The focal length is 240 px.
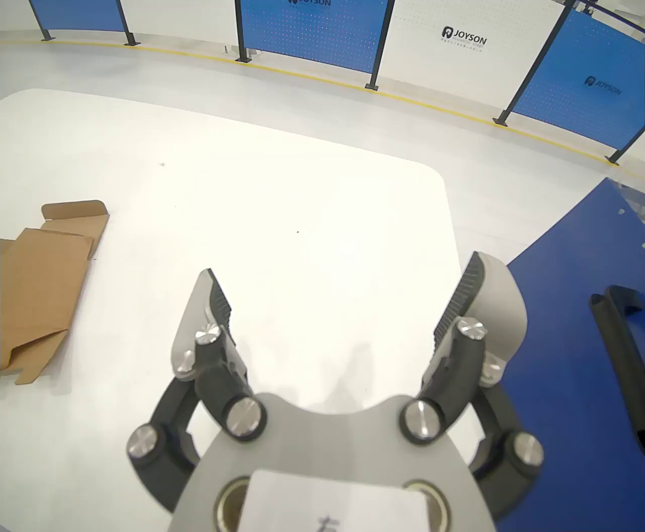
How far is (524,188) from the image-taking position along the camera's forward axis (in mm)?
1861

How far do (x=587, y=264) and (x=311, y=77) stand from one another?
3.05 m

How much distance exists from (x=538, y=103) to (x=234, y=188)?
3.13 metres

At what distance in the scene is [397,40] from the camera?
7.177 ft

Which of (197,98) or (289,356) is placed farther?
(197,98)

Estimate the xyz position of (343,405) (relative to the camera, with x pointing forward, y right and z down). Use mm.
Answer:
(214, 11, 132)

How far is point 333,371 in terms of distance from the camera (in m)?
0.23

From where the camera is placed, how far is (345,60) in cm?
245.2

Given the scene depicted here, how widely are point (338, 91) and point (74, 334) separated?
285.3cm

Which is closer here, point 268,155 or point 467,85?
point 268,155

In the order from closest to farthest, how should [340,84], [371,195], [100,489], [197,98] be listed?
[100,489], [371,195], [197,98], [340,84]

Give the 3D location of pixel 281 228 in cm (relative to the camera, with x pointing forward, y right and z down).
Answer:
(32.9, -6.7, -3.8)

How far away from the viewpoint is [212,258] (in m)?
0.28

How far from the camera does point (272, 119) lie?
1952mm

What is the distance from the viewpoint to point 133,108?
1.496 feet

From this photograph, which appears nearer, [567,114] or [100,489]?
[100,489]

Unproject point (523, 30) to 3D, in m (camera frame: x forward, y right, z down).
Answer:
(1.846, 1.571, -1.877)

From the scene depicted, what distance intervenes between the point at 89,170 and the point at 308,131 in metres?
1.82

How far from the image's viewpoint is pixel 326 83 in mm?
2504

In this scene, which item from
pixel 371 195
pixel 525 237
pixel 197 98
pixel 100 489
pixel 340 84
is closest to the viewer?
pixel 100 489

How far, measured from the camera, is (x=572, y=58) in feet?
6.16

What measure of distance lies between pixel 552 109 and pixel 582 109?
0.897 feet

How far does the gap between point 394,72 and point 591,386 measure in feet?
9.84
